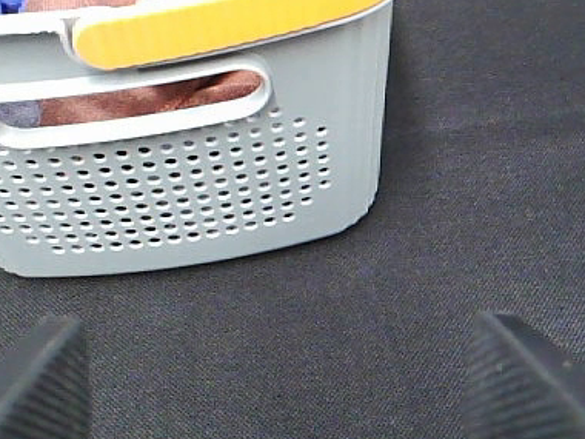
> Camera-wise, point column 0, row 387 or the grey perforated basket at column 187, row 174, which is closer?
point column 0, row 387
